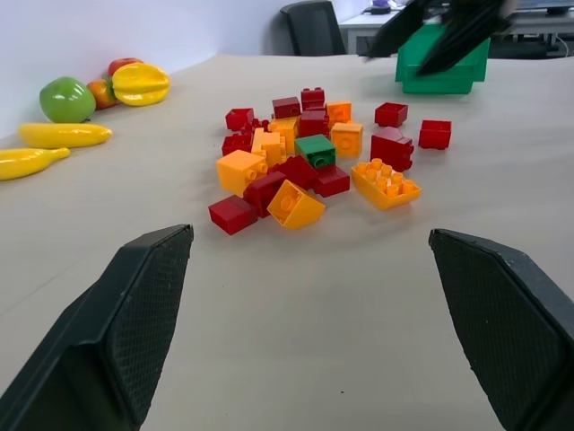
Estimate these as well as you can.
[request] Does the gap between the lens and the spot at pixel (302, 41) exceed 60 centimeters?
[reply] Yep
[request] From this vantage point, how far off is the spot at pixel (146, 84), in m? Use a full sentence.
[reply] The spot at pixel (146, 84) appears at a camera distance of 0.604 meters.
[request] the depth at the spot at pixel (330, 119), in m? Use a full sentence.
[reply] In camera coordinates, the spot at pixel (330, 119) has a depth of 0.443 meters.
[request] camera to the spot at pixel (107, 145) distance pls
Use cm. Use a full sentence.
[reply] From the viewpoint of this photo, the spot at pixel (107, 145) is 49.6 centimeters away.
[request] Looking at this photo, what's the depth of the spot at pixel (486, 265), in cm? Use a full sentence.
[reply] Looking through the camera, the spot at pixel (486, 265) is about 7.6 centimeters away.
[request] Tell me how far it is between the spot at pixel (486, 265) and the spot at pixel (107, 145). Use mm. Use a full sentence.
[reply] distance from the spot at pixel (486, 265) to the spot at pixel (107, 145) is roughly 527 millimeters
